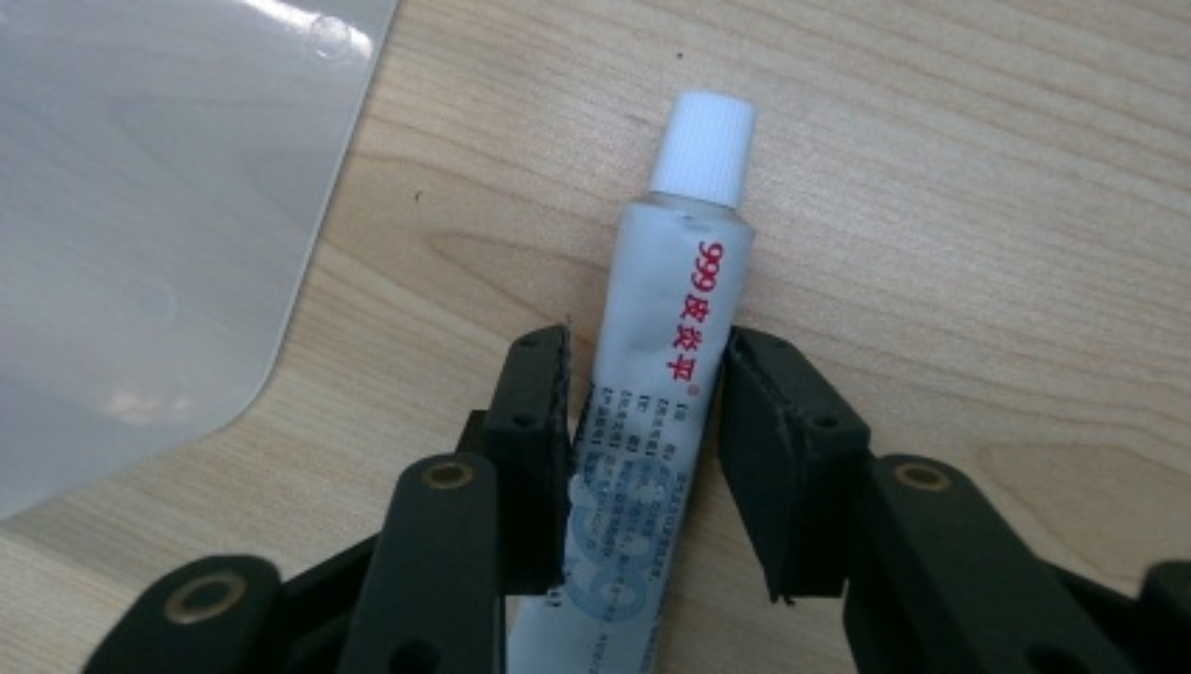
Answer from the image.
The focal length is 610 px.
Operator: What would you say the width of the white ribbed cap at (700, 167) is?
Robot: roughly 1.3 cm
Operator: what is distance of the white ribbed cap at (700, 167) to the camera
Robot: roughly 9.3 cm
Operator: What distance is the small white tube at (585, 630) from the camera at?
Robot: roughly 8.9 cm
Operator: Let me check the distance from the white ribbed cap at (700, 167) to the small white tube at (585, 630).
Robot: roughly 7.2 cm
